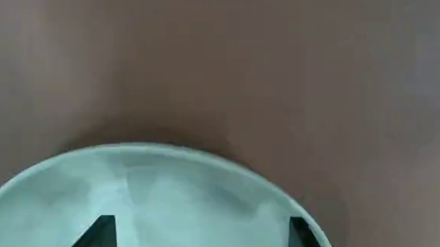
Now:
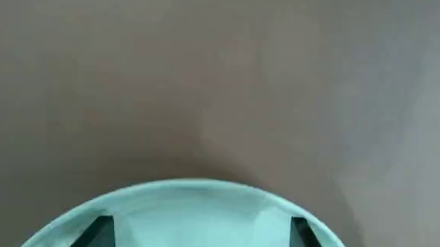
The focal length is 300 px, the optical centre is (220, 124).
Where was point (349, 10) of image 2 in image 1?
out of view
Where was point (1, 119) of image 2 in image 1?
out of view
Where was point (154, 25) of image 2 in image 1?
out of view
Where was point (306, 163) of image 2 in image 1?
out of view
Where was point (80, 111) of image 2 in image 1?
out of view
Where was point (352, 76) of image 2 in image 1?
out of view
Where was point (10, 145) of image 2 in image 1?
out of view
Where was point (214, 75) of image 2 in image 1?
out of view
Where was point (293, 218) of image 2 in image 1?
on the gripper
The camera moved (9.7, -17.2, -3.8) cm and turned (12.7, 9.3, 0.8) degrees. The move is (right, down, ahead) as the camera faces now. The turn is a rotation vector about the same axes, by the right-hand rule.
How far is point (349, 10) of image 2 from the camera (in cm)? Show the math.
Same point in image 1: out of view, so can't triangulate
Depth by eye ≈ 14.2 cm
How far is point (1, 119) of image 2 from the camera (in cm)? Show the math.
Same point in image 1: out of view, so can't triangulate
Depth by eye ≈ 13.2 cm
